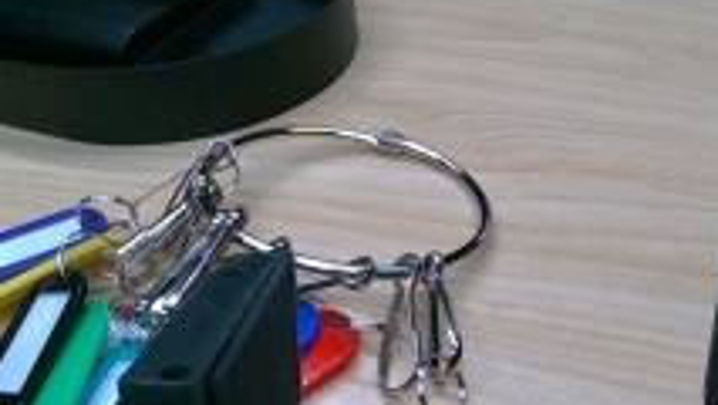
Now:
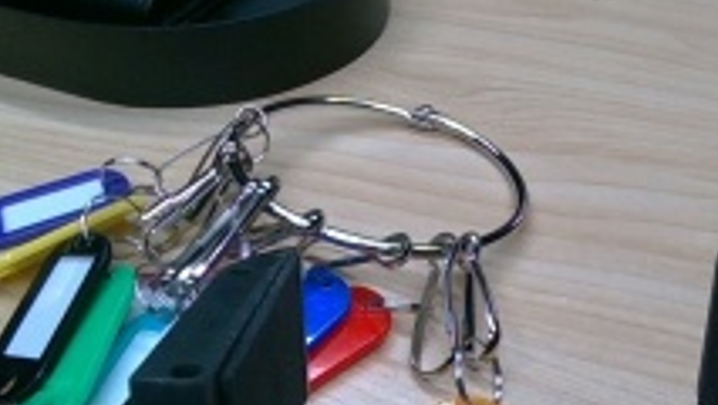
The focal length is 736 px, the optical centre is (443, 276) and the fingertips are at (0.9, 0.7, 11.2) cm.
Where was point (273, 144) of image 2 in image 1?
[243, 176]
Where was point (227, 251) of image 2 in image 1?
[198, 281]
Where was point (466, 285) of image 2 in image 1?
[431, 303]
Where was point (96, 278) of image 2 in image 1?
[72, 313]
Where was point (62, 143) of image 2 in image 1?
[41, 184]
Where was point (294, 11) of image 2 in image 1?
[266, 45]
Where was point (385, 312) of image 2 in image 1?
[353, 332]
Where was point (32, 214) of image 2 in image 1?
[11, 254]
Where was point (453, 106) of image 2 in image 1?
[419, 130]
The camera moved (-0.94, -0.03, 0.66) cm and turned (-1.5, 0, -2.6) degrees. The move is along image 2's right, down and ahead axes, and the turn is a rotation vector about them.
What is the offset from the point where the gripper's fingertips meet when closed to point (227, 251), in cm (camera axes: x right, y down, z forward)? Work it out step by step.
Match in image 1: (198, 281)
Lens distortion: small
With the camera's turn undone = (198, 281) rotated by (1.5, 0, 2.6) degrees = (198, 251)
Disparity in x = 198 - 227 = -29 px
Pixels from centre = 198 - 443 = -245 px
Depth = (focal length · move right - pixels from centre · move ahead) / disparity = (736 · (-0.94) - (-245) · 0.66) / (-29) = (-691.84 - (-161.7)) / (-29) = -530.14 / (-29) = 18.3 cm
Right of the camera = (x - centre x) · depth / focal length = (227 - 443) · 18.3 / 736 = -5.4 cm
Down from the camera = (y - centre y) · depth / focal length = (251 - 276) · 18.3 / 736 = -0.6 cm
Offset = (right, down, depth) - fingertips = (-5.4, -0.6, 18.3) - (0.9, 0.7, 11.2) = (-6.3, -1.3, 7.1) cm
Between the fingers? no
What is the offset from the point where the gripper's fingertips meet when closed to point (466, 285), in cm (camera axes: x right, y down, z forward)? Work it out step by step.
Match in image 1: (431, 303)
Lens distortion: small
With the camera's turn undone = (431, 303) rotated by (1.5, 0, 2.6) degrees = (430, 283)
Disparity in x = 430 - 466 = -36 px
Pixels from centre = 430 - 443 = -13 px
Depth = (focal length · move right - pixels from centre · move ahead) / disparity = (736 · (-0.94) - (-13) · 0.66) / (-36) = (-691.84 - (-8.58)) / (-36) = -683.26 / (-36) = 19.0 cm
Right of the camera = (x - centre x) · depth / focal length = (466 - 443) · 19.0 / 736 = 0.6 cm
Down from the camera = (y - centre y) · depth / focal length = (285 - 276) · 19.0 / 736 = 0.2 cm
Offset = (right, down, depth) - fingertips = (0.6, 0.2, 19.0) - (0.9, 0.7, 11.2) = (-0.3, -0.5, 7.8) cm
Between the fingers? no
